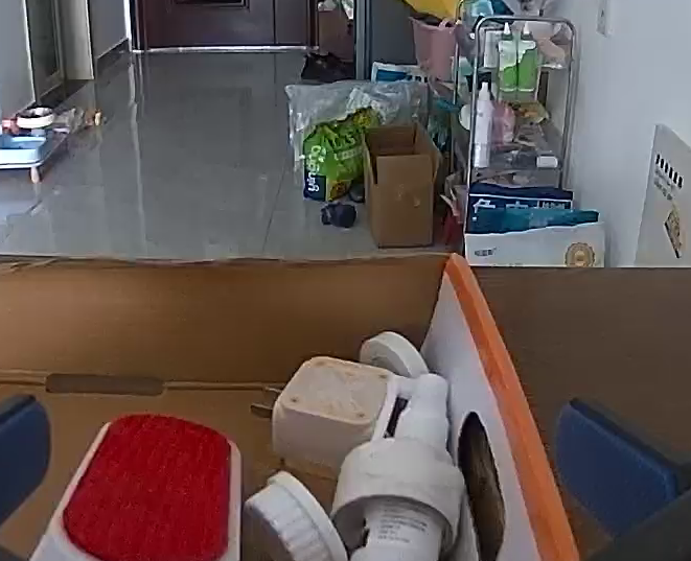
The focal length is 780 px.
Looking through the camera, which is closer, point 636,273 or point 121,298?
point 121,298

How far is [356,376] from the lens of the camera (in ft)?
1.046

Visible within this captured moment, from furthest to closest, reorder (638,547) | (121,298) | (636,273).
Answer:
1. (636,273)
2. (121,298)
3. (638,547)

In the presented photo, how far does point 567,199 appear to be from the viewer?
1.826 metres

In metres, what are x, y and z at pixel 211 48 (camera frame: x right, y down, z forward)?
(-0.804, -1.396, 4.513)

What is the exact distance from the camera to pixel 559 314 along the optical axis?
1.407 ft

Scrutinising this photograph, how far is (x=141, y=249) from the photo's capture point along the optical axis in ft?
7.373

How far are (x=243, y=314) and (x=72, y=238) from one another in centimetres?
211.3

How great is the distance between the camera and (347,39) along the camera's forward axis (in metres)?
3.724

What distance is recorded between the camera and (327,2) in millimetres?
4130

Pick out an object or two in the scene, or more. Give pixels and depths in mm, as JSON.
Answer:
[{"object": "green bag", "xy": [341, 150], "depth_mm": 2426}, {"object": "red-faced lint brush", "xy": [147, 511], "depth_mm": 213}, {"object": "cardboard box", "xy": [400, 187], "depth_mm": 2128}]

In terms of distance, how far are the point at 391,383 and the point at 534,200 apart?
1.612 meters

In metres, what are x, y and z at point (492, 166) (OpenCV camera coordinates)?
(0.369, -0.281, 1.910)

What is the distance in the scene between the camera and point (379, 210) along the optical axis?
7.108 ft

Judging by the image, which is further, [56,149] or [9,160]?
[56,149]

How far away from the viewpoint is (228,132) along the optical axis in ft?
10.393

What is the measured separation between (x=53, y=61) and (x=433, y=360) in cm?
370.8

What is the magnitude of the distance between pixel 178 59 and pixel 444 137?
2.560 metres
